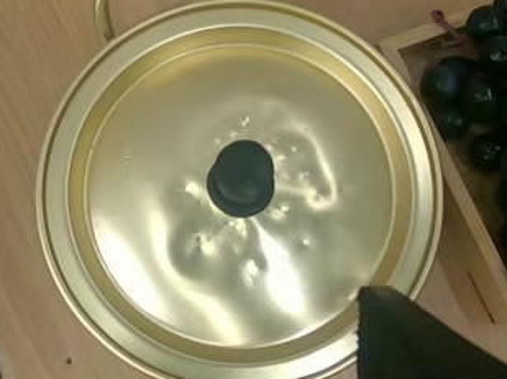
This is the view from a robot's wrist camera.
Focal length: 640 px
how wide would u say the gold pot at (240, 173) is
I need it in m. About 0.169 m.
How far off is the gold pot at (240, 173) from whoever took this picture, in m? Roughly 0.244 m.
